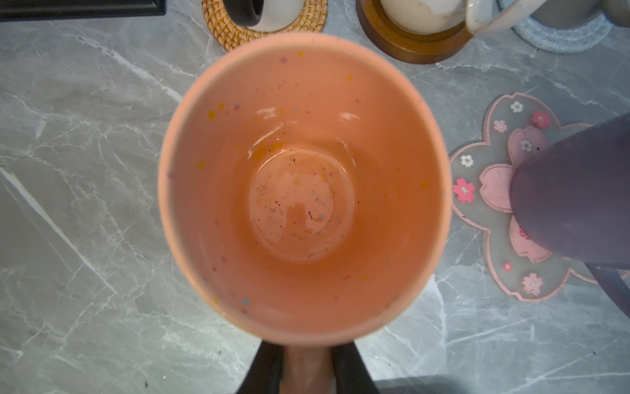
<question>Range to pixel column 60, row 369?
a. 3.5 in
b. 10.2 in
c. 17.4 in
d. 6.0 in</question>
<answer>d</answer>
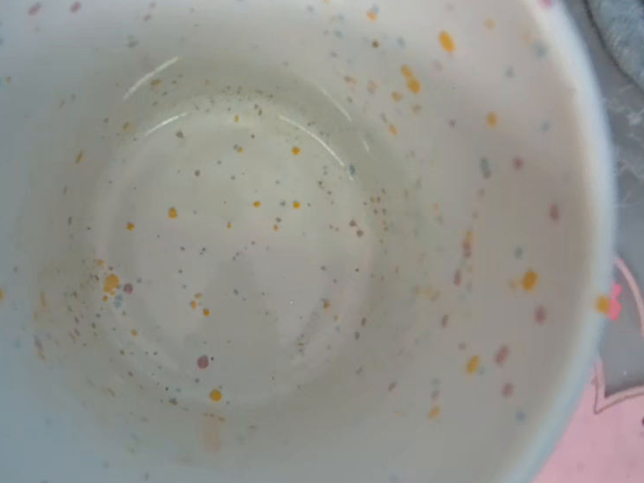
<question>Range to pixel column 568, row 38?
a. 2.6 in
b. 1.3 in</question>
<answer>a</answer>
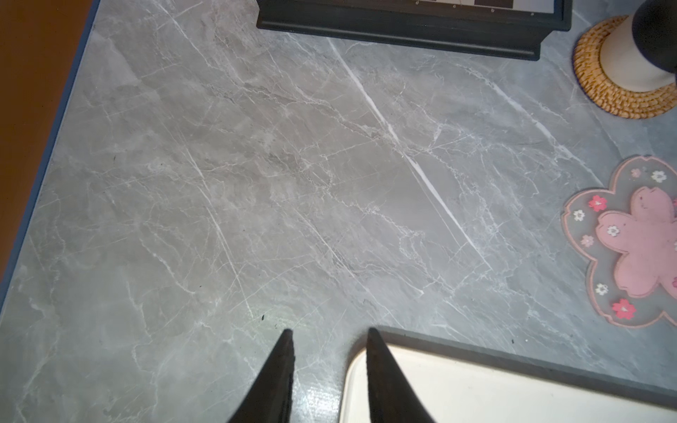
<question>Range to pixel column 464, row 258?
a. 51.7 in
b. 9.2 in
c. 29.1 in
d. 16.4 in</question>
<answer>b</answer>
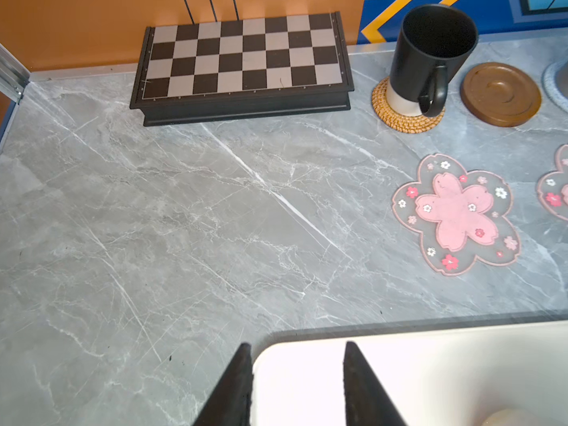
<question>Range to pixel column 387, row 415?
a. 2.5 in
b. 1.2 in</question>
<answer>a</answer>
